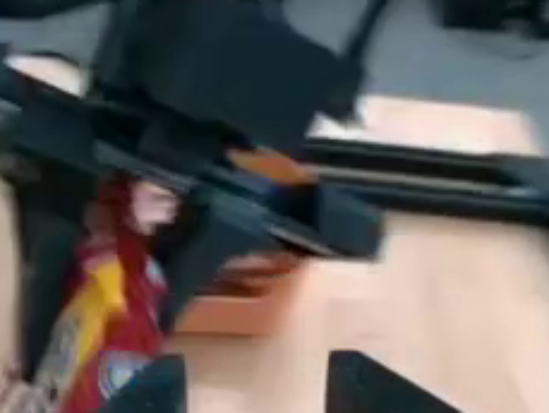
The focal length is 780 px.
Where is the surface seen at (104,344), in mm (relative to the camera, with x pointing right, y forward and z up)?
(-53, 236, -43)

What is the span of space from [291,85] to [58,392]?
120 millimetres

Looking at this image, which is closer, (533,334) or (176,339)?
(176,339)

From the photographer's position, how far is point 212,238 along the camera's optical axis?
0.864 ft

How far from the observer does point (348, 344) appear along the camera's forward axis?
0.580 m

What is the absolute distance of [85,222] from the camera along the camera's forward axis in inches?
9.73

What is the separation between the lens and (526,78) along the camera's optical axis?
2.714m

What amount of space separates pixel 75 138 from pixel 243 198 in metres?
0.062

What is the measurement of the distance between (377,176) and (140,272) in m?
0.485

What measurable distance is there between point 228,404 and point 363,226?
0.266 metres

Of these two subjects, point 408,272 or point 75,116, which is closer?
point 75,116

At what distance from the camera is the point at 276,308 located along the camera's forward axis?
1.786 feet

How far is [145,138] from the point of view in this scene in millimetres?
248

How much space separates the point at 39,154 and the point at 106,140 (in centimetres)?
2.2

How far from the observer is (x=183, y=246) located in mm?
265

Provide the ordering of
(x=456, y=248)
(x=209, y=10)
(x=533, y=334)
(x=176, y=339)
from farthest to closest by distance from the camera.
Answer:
(x=456, y=248) → (x=533, y=334) → (x=176, y=339) → (x=209, y=10)

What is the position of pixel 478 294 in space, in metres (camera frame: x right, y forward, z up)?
(0.160, 0.642, -0.071)

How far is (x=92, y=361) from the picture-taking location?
0.234m

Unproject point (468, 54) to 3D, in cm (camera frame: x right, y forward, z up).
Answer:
(64.8, 277.6, 51.4)

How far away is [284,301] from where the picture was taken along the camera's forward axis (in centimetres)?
54.4

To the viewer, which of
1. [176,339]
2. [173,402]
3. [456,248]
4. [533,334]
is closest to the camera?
[173,402]

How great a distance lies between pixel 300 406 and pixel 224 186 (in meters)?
0.304

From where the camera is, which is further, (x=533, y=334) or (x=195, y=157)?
(x=533, y=334)
